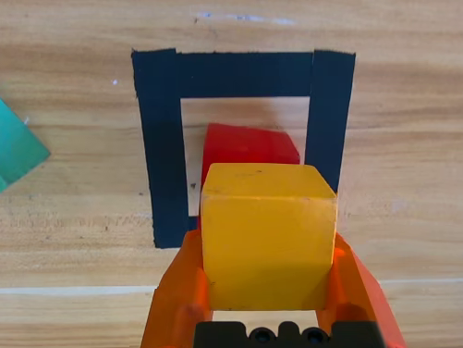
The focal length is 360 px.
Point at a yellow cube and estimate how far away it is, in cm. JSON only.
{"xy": [267, 214], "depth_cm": 11.3}
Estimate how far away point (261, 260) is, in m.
0.119
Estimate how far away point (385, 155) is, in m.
0.191
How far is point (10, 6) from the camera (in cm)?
15.2
